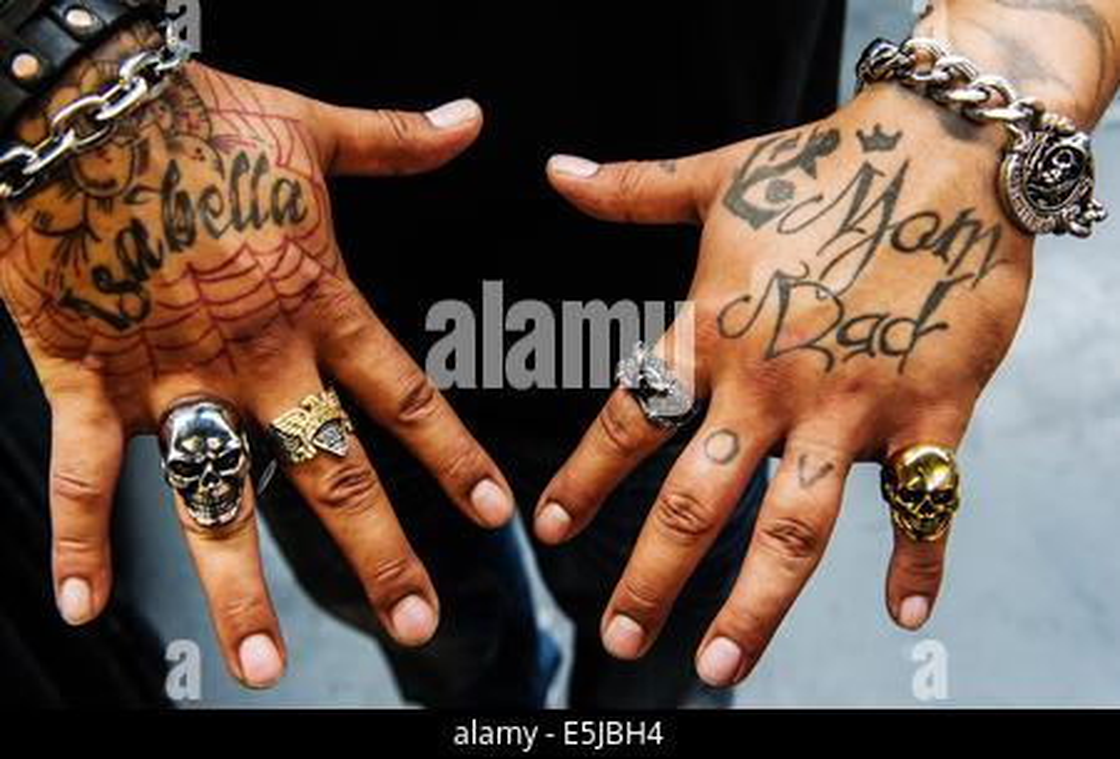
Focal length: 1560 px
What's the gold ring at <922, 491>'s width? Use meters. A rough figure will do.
~0.02 meters.
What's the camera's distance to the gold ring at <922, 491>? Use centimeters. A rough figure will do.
~46 centimeters.
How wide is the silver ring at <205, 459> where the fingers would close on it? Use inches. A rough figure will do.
~1 inch.
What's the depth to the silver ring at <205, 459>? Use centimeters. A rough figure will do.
~46 centimeters.
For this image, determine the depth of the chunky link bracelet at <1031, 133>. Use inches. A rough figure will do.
~18 inches.
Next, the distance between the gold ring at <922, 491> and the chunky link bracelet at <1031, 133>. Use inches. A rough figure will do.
~4 inches.
